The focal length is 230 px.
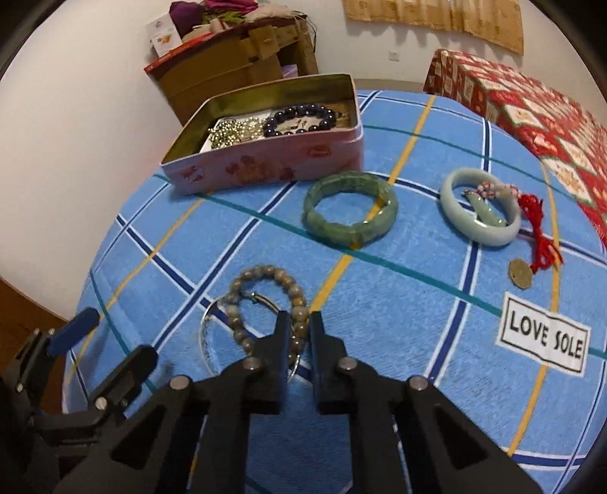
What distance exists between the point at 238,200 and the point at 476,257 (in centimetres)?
19.7

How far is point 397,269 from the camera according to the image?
13.3cm

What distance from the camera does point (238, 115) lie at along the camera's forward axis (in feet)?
0.937

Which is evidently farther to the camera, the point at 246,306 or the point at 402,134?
the point at 402,134

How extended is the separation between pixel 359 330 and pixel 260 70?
1.185m

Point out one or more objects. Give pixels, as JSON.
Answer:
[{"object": "green bracelet", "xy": [350, 209]}]

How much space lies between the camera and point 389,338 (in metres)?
0.114

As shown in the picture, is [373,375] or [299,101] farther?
[299,101]

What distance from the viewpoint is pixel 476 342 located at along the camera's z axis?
0.095 metres

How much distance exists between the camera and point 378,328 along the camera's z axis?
0.119 meters

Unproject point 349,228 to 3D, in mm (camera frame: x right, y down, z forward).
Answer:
(33, -19, 141)

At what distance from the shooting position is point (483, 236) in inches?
4.66

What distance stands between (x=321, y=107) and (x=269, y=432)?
12.08 inches

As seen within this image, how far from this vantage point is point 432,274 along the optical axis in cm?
12.5

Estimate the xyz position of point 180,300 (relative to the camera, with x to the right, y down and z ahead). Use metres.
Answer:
(-0.087, 0.030, 0.159)

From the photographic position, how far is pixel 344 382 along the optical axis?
0.240 feet

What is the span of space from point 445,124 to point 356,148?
140 mm

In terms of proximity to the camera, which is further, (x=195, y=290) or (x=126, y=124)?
(x=126, y=124)
